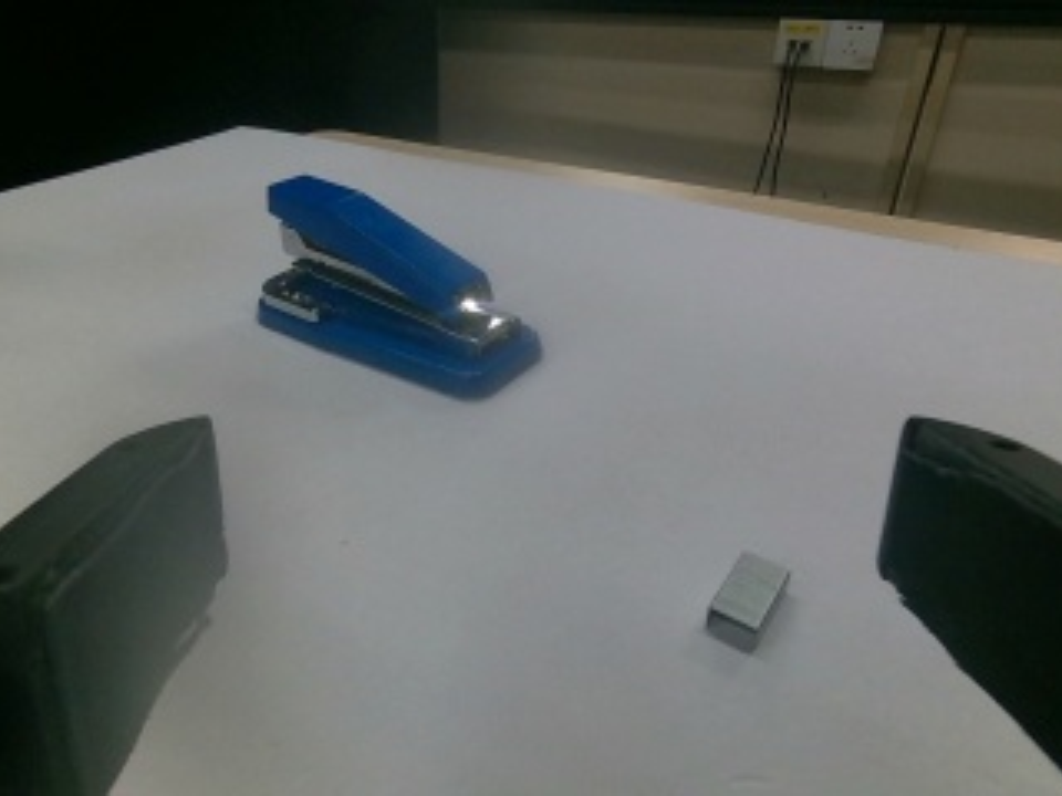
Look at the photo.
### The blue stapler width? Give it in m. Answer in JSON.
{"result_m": 0.056}

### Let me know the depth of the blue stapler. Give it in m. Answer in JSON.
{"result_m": 0.299}

